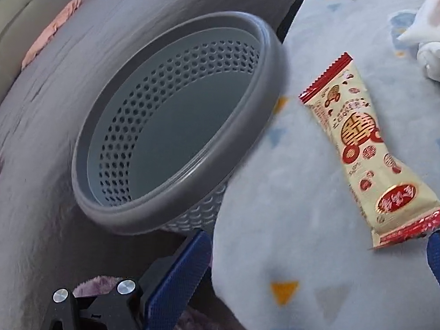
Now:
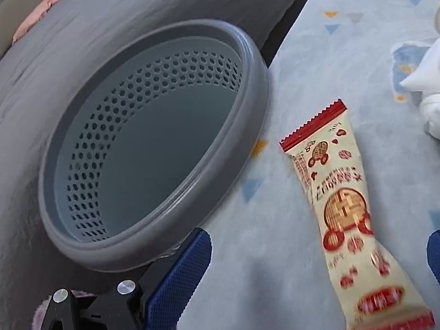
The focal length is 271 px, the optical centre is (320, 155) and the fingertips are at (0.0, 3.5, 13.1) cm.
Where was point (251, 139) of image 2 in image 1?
[272, 99]
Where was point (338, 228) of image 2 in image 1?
[353, 143]
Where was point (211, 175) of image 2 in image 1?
[238, 129]
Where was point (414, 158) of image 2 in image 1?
[418, 99]
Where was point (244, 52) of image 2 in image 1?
[260, 31]
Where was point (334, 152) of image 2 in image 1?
[344, 90]
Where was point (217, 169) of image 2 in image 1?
[243, 124]
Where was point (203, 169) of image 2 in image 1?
[230, 125]
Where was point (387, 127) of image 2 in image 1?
[391, 77]
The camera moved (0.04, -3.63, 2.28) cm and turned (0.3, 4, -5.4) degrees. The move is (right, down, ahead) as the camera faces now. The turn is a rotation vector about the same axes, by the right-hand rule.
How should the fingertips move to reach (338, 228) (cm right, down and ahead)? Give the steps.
Same point in image 1: (353, 143)
Lens distortion: small
Without the rotation = (353, 143) rotated by (-0.3, -4, 5.4) degrees = (335, 147)
Disparity in y = 147 - 228 = -81 px
Pixels from centre = 147 - 155 = -8 px
Depth = (focal length · move down - pixels from centre · move ahead) / disparity = (271 · (-3.63) - (-8) · 2.28) / (-81) = (-983.73 - (-18.24)) / (-81) = -965.49 / (-81) = 11.9 cm
Right of the camera = (x - centre x) · depth / focal length = (338 - 320) · 11.9 / 271 = 0.8 cm
Down from the camera = (y - centre y) · depth / focal length = (228 - 155) · 11.9 / 271 = 3.2 cm
Offset = (right, down, depth) - fingertips = (0.8, 3.2, 11.9) - (0.0, 3.5, 13.1) = (0.8, -0.3, -1.2) cm
Would the fingertips close on that exact spot? yes
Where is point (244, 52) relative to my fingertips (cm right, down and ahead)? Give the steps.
Same point in image 1: (260, 31)
Lens distortion: too large to triangulate
Depth ≈ 20.0 cm
Right of the camera ≈ -6.1 cm
Down from the camera ≈ -8.3 cm
Offset = (right, down, depth) - fingertips = (-6.1, -8.3, 20.0) - (0.0, 3.5, 13.1) = (-6.1, -11.8, 6.9) cm
Would the fingertips close on that exact spot? no
